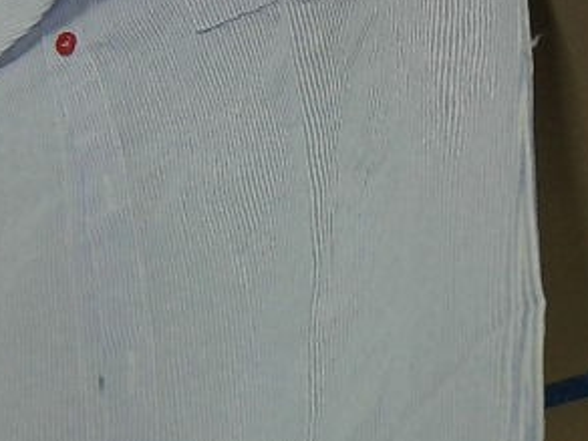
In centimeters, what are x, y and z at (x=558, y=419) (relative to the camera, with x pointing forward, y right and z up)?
(39.5, 11.5, -8.7)

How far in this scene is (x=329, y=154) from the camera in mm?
378

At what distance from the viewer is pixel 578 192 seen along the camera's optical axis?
1.284 ft

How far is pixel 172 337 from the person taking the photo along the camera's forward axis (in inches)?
15.58

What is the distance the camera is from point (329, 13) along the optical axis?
38.9 centimetres

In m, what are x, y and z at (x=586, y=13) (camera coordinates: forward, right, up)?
(0.388, 0.126, 0.090)

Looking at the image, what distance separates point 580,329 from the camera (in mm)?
392

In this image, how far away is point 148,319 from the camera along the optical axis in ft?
1.32

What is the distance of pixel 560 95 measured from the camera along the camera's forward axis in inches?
15.51

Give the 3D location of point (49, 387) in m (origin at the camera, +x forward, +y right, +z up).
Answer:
(0.422, -0.104, -0.072)

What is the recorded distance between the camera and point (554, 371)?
1.301ft

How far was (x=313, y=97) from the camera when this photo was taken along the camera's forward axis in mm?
385
